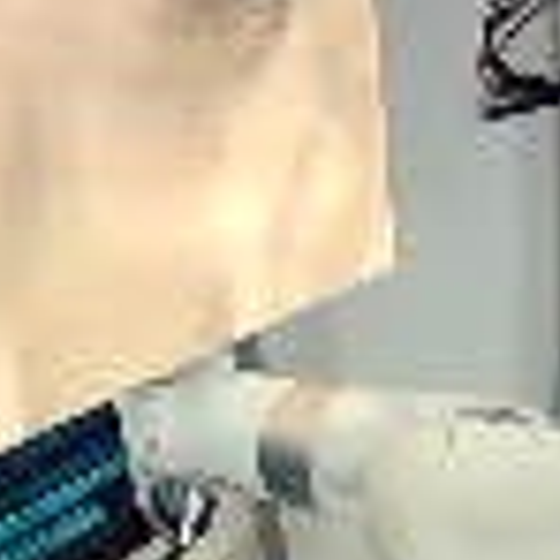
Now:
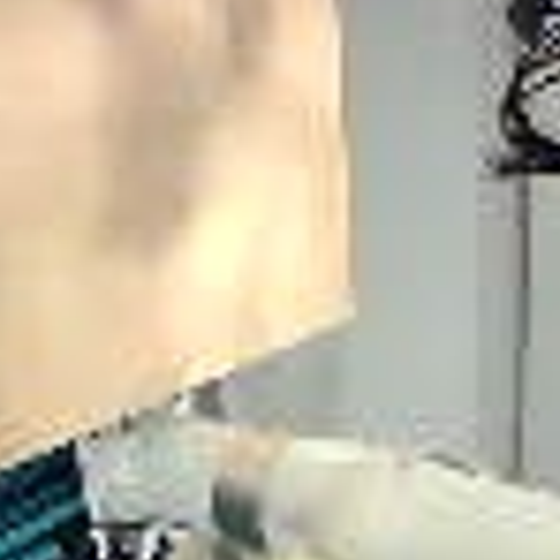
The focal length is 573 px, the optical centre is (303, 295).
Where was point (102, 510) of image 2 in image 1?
[144, 469]
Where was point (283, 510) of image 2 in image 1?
[330, 464]
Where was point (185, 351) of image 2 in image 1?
[222, 309]
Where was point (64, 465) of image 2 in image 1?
[101, 425]
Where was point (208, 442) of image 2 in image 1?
[252, 395]
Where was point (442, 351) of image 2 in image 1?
[484, 301]
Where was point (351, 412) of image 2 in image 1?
[393, 364]
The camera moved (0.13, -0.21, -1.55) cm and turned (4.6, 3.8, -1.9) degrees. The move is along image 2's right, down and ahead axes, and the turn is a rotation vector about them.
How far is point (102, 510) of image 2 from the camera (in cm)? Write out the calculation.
In image 1: (144, 469)
Lens distortion: too large to triangulate
Depth by eye ≈ 44.7 cm
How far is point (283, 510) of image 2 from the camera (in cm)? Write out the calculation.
In image 1: (330, 464)
Lens distortion: too large to triangulate
Depth by eye ≈ 36.4 cm
